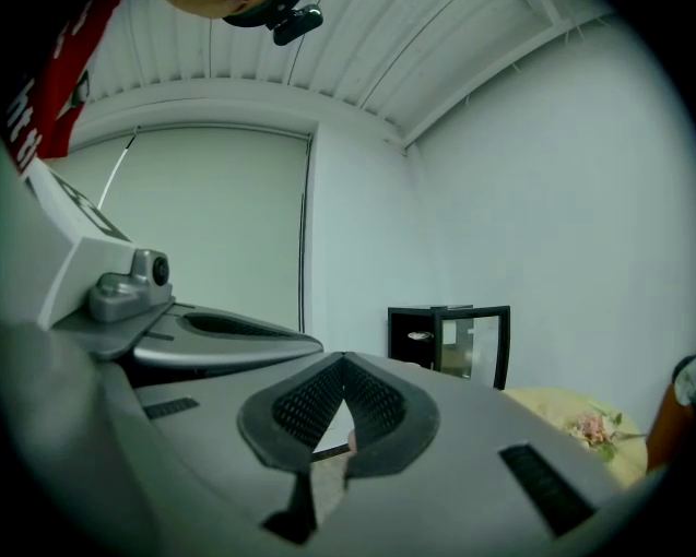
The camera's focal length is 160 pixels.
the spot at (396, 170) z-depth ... 1.423 meters
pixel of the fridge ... (449, 341)
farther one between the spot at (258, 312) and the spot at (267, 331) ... the spot at (258, 312)
